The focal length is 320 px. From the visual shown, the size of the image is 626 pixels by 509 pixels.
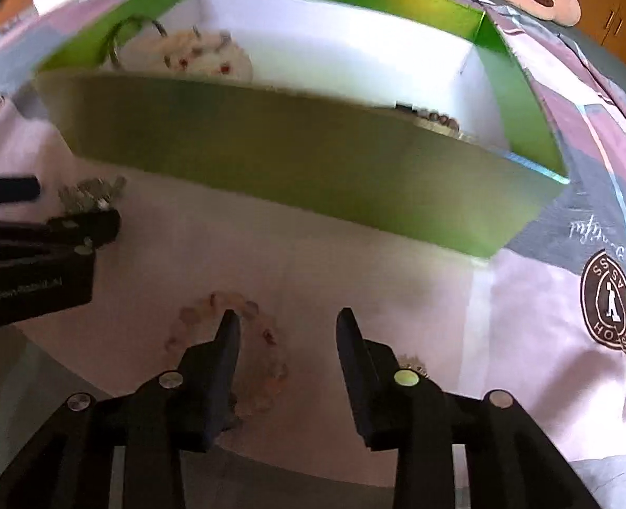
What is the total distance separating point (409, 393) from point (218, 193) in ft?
0.439

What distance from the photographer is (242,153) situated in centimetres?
13.5

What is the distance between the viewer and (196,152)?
0.461ft

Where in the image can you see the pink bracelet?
(243, 346)

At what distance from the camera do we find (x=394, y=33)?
23.0cm

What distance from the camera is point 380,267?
154mm

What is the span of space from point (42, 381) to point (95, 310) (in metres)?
0.049

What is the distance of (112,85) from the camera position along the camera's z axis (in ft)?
0.354

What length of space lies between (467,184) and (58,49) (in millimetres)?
228

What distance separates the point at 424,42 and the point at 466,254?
19.8 centimetres

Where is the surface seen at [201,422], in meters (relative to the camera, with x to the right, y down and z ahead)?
(-0.025, 0.039, 0.064)

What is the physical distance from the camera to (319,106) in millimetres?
104

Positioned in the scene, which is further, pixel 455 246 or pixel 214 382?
pixel 455 246

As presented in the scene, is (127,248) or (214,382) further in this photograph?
(127,248)

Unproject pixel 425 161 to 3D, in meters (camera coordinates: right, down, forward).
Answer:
(0.043, -0.035, 0.115)

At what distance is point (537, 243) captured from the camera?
0.172 metres

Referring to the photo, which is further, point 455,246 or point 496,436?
point 455,246

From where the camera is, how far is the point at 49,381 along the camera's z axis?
10.8 cm
